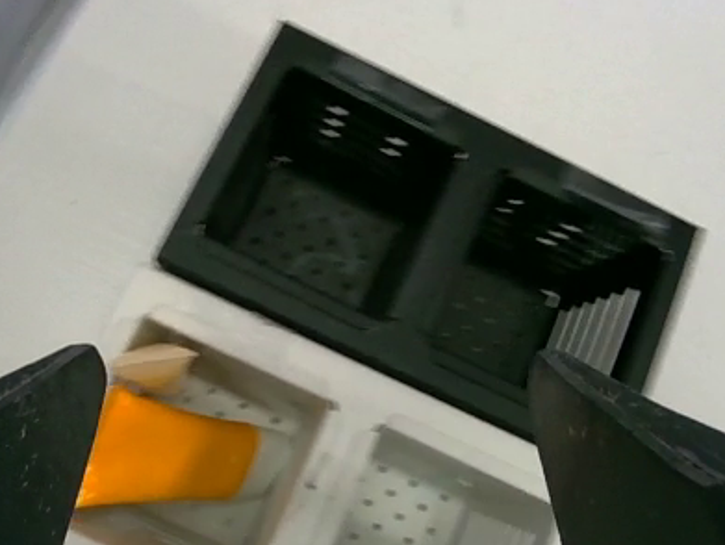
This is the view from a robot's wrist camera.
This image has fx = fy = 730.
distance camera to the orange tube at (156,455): 26 centimeters
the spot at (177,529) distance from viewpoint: 33 centimeters
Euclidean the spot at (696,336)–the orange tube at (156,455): 31 centimeters
